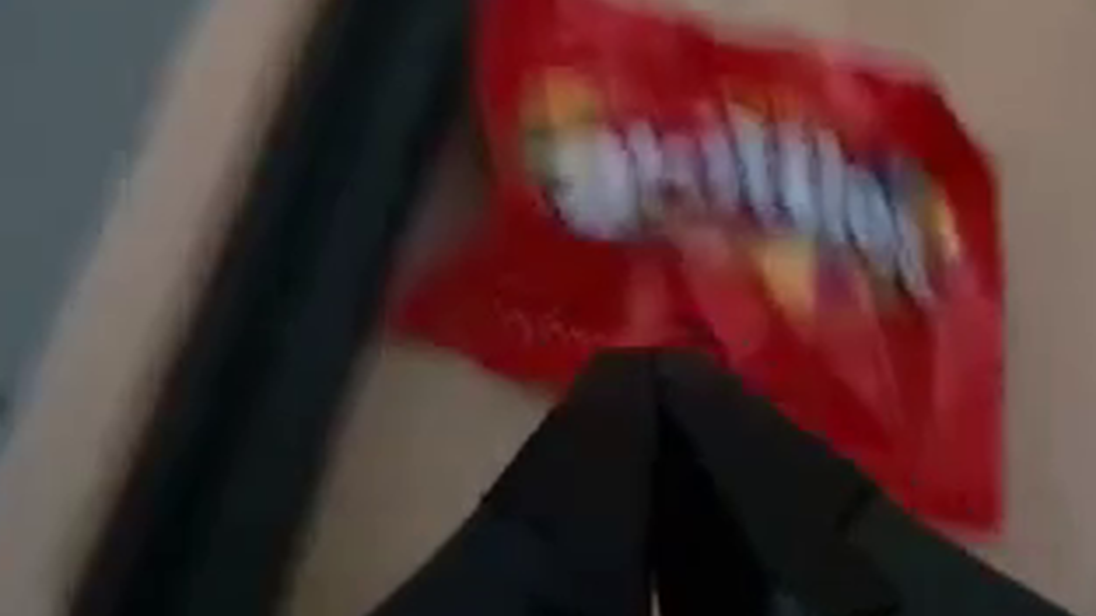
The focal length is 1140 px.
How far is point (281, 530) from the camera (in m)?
0.131
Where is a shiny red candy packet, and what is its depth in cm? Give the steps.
Pixel: (747, 229)
Edges: (482, 144), (999, 319)
Span in pixels = sqrt((999 - 482)^2 + (319 - 144)^2) = 546 px
Physical span ≈ 6.8 cm
Distance from the camera = focal length * physical span / span in pixels = 1140 * 6.8 / 546 = 14.2 cm
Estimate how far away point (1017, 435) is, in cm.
14.7
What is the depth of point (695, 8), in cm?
17.1
